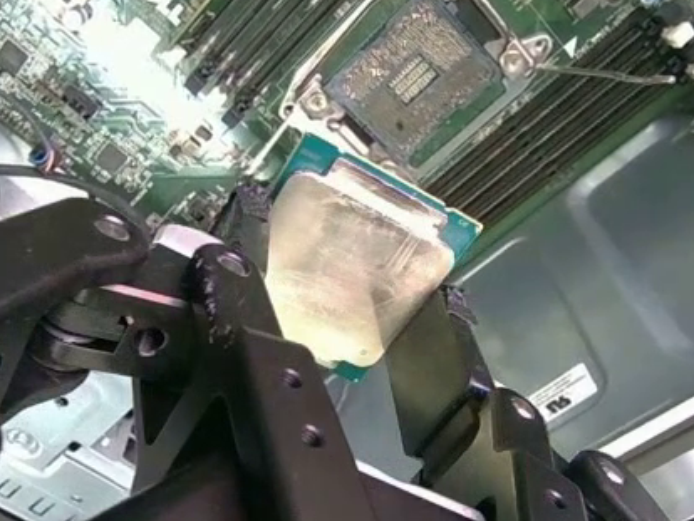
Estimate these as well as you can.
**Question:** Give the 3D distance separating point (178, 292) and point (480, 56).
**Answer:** 21.9 centimetres

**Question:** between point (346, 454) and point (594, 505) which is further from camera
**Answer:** point (594, 505)

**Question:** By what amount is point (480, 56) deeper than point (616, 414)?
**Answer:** 6.8 centimetres

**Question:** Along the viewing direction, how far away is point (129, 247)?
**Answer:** 10.1 centimetres

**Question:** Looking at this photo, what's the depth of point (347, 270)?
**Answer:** 14.7 centimetres

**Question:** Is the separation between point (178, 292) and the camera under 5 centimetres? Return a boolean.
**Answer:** false

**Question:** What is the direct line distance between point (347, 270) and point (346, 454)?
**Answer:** 7.3 centimetres

